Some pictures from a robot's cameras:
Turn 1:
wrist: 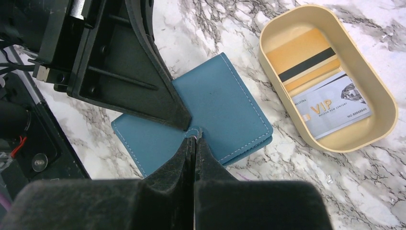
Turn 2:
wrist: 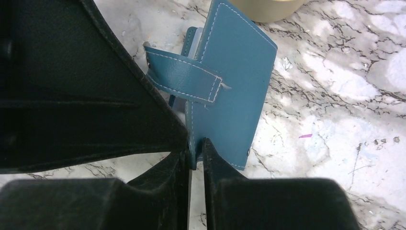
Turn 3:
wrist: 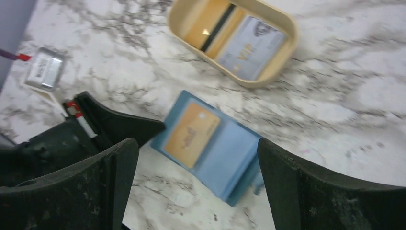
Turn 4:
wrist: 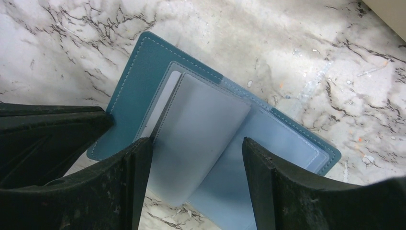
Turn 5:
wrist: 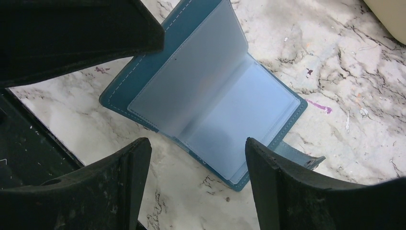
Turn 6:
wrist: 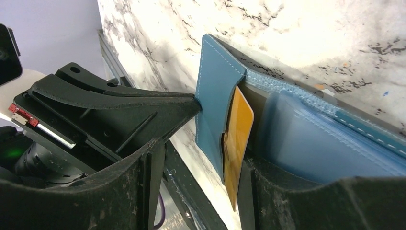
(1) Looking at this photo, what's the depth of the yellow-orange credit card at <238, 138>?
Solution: Roughly 113 millimetres.
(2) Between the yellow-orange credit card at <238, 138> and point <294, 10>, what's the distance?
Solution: Roughly 66 millimetres.
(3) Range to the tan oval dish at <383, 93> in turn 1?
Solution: Roughly 238 millimetres.
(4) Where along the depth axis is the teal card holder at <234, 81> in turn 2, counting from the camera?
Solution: Roughly 141 millimetres.
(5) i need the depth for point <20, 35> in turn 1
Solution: Roughly 144 millimetres.
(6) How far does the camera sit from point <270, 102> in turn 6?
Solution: Roughly 99 millimetres.
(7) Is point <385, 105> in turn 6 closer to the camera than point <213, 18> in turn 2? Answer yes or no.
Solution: Yes.
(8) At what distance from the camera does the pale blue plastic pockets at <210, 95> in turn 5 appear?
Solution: Roughly 180 millimetres.
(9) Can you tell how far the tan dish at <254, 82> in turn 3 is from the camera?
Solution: Roughly 260 millimetres.
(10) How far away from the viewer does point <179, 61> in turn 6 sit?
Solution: Roughly 191 millimetres.
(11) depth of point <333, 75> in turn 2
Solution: Roughly 183 millimetres.
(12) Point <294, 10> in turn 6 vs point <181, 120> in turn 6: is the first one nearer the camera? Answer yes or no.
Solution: Yes.
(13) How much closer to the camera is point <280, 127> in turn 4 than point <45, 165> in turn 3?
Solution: 91 millimetres.
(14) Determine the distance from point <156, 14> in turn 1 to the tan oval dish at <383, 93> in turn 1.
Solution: Roughly 348 millimetres.
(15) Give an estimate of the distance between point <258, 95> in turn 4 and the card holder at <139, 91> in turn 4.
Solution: Roughly 83 millimetres.
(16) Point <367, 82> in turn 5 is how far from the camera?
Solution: Roughly 193 millimetres.
